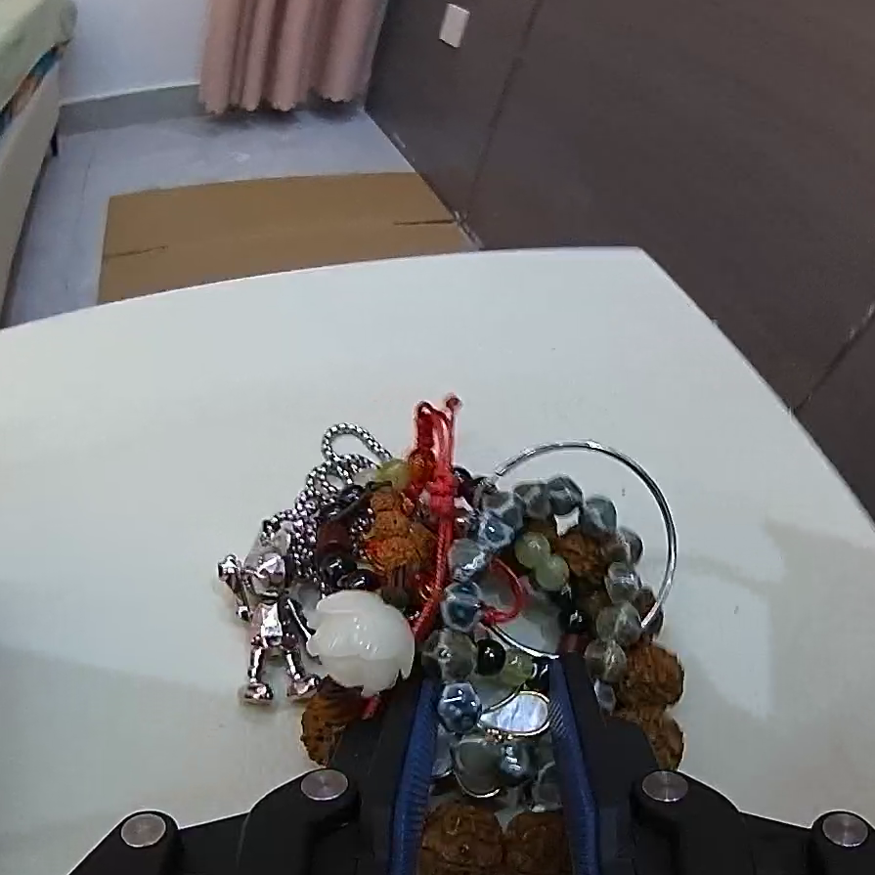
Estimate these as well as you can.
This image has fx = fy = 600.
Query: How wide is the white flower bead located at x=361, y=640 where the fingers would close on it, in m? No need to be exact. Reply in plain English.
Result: The breadth of the white flower bead located at x=361, y=640 is about 0.02 m.
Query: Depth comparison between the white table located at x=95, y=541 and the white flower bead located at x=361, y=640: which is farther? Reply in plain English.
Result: Depth comparison of the white table located at x=95, y=541 and the white flower bead located at x=361, y=640: the farther is the white table.
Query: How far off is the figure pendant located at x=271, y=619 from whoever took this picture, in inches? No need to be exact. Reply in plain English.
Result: The distance from the camera to the figure pendant located at x=271, y=619 is 5 in.
